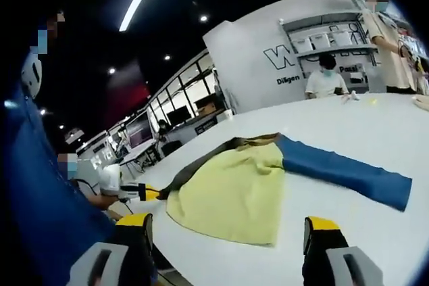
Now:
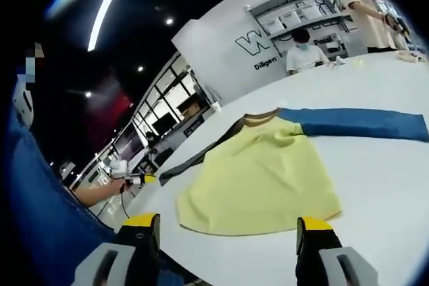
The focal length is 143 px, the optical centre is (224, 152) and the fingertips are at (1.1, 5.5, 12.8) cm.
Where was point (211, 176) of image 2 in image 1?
[200, 182]
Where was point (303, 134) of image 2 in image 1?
[283, 168]
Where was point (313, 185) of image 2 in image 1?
[264, 216]
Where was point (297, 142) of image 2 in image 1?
[272, 174]
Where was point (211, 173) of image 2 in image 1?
[200, 180]
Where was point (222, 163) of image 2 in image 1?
[212, 174]
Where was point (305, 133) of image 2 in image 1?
[284, 168]
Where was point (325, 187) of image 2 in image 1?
[271, 220]
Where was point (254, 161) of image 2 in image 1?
[234, 180]
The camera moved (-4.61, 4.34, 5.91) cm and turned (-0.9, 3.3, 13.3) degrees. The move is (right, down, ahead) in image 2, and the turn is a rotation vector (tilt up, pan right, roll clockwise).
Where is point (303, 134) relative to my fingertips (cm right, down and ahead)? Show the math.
In image 1: (283, 168)
Lens distortion: too large to triangulate
Depth by eye ≈ 27.6 cm
Right of the camera ≈ 17.2 cm
Down from the camera ≈ -3.9 cm
Offset = (right, down, depth) - fingertips = (17.2, -3.9, 27.6) - (1.1, 5.5, 12.8) = (16.1, -9.4, 14.8) cm
Between the fingers? no
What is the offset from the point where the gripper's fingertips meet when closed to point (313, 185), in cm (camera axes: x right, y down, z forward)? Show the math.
In image 1: (264, 216)
Lens distortion: too large to triangulate
Depth by eye ≈ 17.7 cm
Right of the camera ≈ 13.0 cm
Down from the camera ≈ 4.9 cm
Offset = (right, down, depth) - fingertips = (13.0, 4.9, 17.7) - (1.1, 5.5, 12.8) = (11.9, -0.6, 4.9) cm
Between the fingers? no
